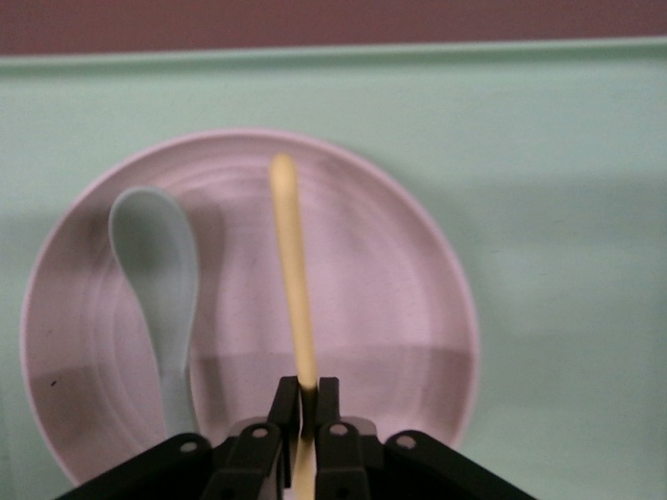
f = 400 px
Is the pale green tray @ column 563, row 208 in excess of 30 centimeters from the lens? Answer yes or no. No
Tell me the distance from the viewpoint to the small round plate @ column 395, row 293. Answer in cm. 19.3 centimeters
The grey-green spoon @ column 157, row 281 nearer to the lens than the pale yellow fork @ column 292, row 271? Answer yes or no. No
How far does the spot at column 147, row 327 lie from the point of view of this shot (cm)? 18.1 centimeters
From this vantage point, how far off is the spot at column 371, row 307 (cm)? 19.4 centimeters
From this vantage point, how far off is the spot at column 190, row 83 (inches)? 7.2 inches
